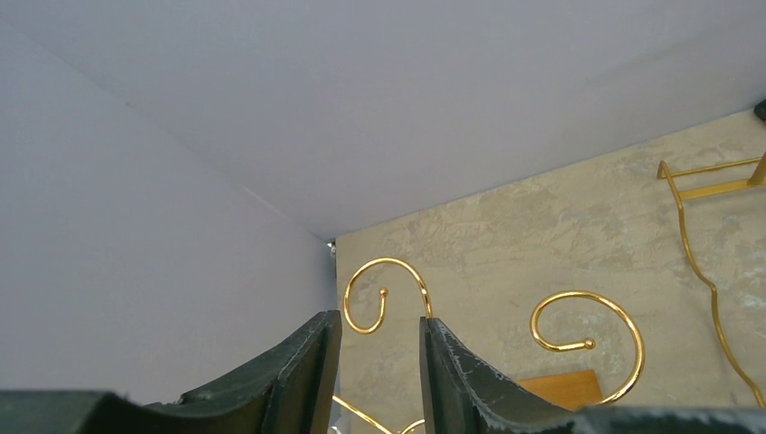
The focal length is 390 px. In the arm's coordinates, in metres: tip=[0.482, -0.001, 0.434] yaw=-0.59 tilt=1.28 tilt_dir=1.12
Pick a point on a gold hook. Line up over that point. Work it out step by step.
Gold hook: at (586, 344)
Spot straight below the gripper: (512, 356)
Error right in the picture ≈ 0.089 m
Error up in the picture ≈ 0.010 m
Picture right, in the arm's axes = (cos(yaw), sin(yaw)) = (cos(-0.59), sin(-0.59)) = (0.831, -0.556)
Picture up, in the arm's axes = (-sin(yaw), cos(yaw)) = (0.556, 0.831)
Move = error right × picture right + error up × picture up = 0.089 × (0.831, -0.556) + 0.010 × (0.556, 0.831) = (0.080, -0.041) m
Target = tip + move = (0.482, -0.001) + (0.080, -0.041) = (0.562, -0.042) m
Distance to move = √(0.080² + (-0.041)²) = 0.090 m
Lined up already (within 0.02 m)? 0.090 ≥ 0.02, so no
